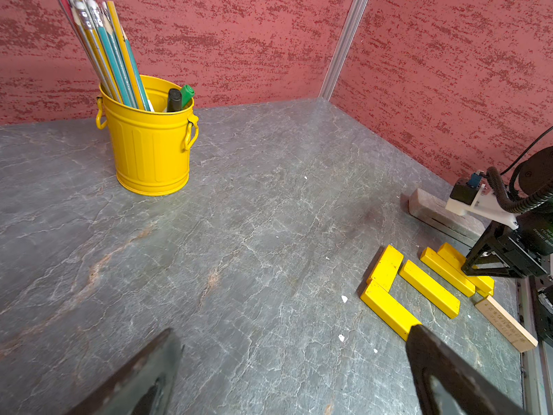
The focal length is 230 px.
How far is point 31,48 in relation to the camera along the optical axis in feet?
1.097

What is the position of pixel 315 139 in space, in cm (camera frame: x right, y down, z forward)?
(10.5, -17.0, 61.2)

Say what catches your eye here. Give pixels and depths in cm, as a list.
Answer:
- grey-brown slab (428, 208): 46.9 cm

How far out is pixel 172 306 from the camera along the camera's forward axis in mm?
248

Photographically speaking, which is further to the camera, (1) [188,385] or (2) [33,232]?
(2) [33,232]

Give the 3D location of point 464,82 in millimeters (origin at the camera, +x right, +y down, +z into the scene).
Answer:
(531, -331, 610)

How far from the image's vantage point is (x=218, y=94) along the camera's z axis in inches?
22.49

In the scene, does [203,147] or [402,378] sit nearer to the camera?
[402,378]

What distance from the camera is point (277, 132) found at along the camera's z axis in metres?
0.574

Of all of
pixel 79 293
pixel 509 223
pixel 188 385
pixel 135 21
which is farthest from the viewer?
pixel 135 21

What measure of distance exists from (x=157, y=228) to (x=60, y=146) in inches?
7.65

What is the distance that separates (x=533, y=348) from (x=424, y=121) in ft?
1.962

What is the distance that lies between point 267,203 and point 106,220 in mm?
213

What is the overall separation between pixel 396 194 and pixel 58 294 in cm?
58.8

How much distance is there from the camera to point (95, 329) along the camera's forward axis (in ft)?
0.722

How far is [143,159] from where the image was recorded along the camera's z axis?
29.8 cm

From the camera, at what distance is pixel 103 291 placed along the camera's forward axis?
0.243m

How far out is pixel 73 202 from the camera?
29.9 centimetres
